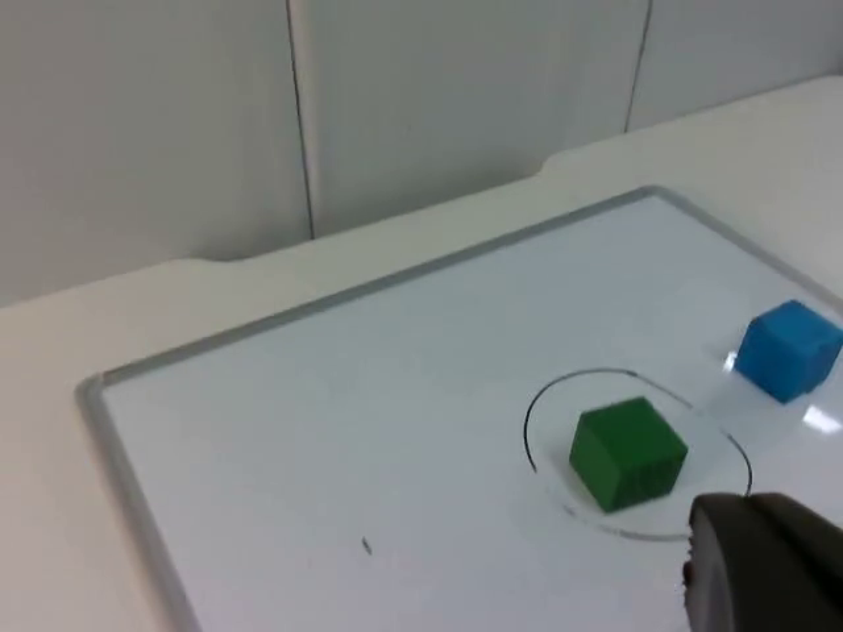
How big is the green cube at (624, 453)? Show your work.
Physical span ≈ 7.1 cm
Edges: (574, 469), (678, 437)
Span in pixels = √((678 - 574)² + (469 - 437)²) = 109 px
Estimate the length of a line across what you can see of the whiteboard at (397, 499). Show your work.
Physical span ≈ 43.6 cm
Edges: (159, 581), (745, 381)
Span in pixels = √((745 - 159)² + (581 - 381)²) = 619 px
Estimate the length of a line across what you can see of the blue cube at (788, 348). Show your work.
Physical span ≈ 6.9 cm
Edges: (762, 390), (813, 311)
Span in pixels = √((813 - 762)² + (390 - 311)²) = 94 px
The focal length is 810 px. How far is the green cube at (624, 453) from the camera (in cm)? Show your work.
Depth = focal length · physical span / span in pixels = 810 · 7.1 / 109 = 52.8 cm
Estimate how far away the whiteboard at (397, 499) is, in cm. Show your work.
Depth = focal length · physical span / span in pixels = 810 · 43.6 / 619 = 57.1 cm
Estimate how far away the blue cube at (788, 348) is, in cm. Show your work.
Depth = focal length · physical span / span in pixels = 810 · 6.9 / 94 = 59.5 cm
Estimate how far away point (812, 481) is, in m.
0.546
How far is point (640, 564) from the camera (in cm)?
49.5
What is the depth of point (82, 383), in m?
0.608
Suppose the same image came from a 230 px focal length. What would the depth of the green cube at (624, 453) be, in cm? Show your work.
Depth = focal length · physical span / span in pixels = 230 · 7.1 / 109 = 15.0 cm
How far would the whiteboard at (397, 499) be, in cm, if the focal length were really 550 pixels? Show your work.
Depth = focal length · physical span / span in pixels = 550 · 43.6 / 619 = 38.7 cm
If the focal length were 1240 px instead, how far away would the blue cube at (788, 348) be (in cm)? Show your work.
Depth = focal length · physical span / span in pixels = 1240 · 6.9 / 94 = 91.0 cm
